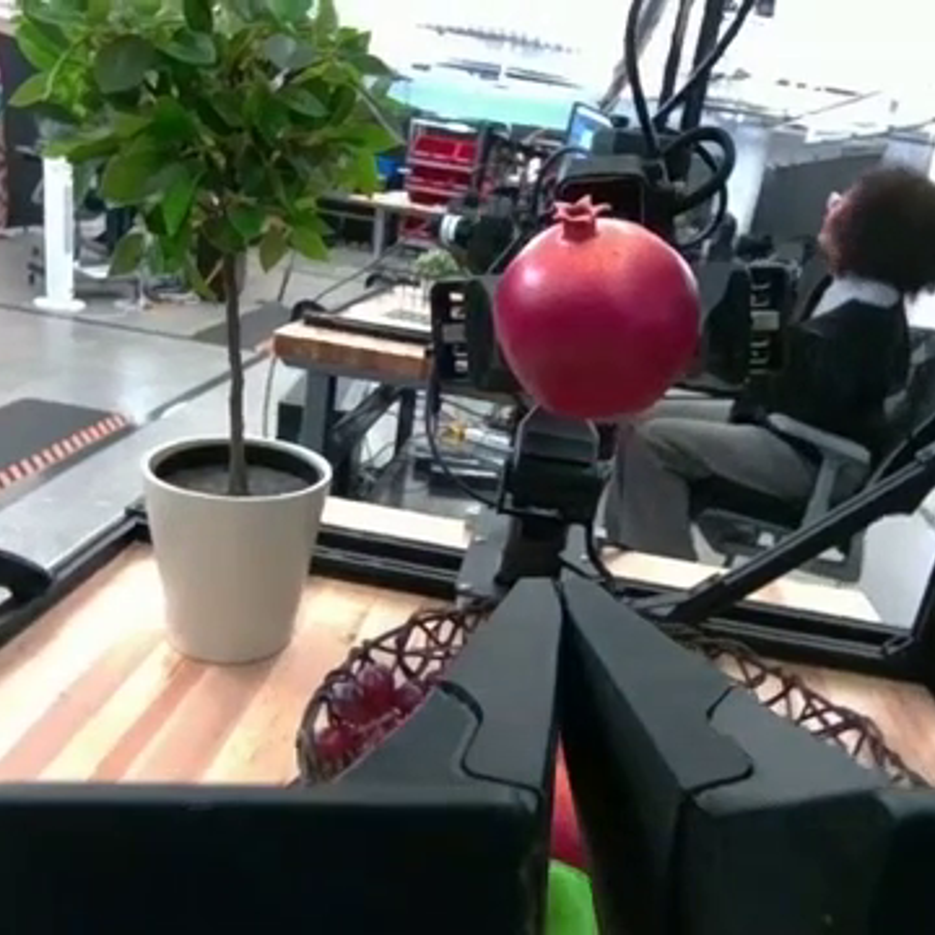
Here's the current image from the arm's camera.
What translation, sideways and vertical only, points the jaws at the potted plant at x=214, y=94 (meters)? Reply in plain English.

0.16 metres left and 0.09 metres up to line up with the potted plant at x=214, y=94.

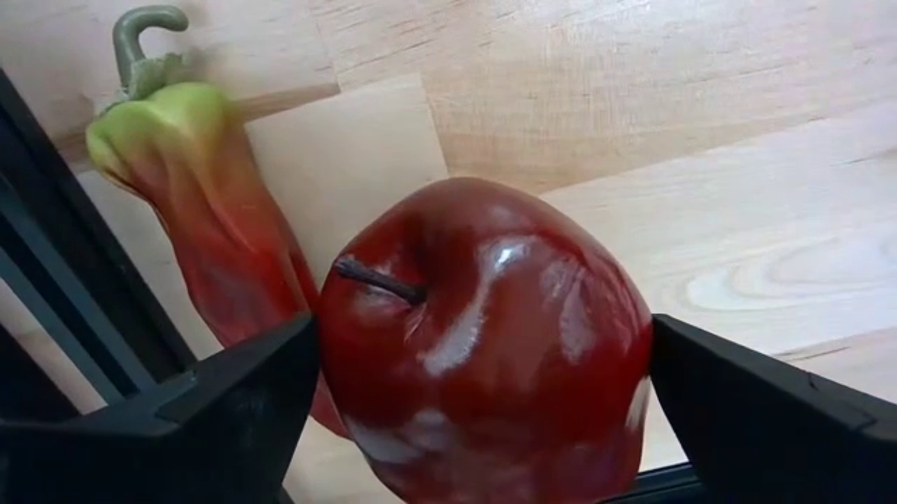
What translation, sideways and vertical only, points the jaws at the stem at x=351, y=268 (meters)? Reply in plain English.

0.03 metres left and 0.02 metres up to line up with the stem at x=351, y=268.

